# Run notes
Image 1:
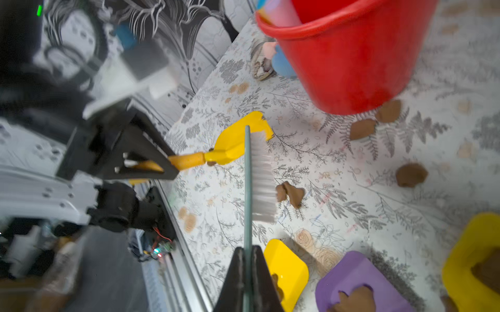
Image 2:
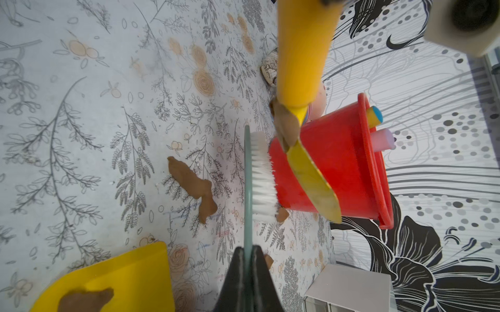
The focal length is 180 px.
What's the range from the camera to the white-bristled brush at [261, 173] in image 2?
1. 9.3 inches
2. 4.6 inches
2. 4.6 inches
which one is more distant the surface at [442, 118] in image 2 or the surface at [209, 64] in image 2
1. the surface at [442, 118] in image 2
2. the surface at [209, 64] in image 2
1. the surface at [442, 118] in image 2
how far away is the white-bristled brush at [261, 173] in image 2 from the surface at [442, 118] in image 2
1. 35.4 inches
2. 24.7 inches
2. 24.7 inches
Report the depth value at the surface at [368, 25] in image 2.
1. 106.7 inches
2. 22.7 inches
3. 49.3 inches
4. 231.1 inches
2. 22.7 inches
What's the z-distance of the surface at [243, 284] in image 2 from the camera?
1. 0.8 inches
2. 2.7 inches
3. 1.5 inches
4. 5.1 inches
2. 2.7 inches
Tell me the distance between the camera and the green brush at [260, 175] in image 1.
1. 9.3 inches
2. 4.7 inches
2. 4.7 inches
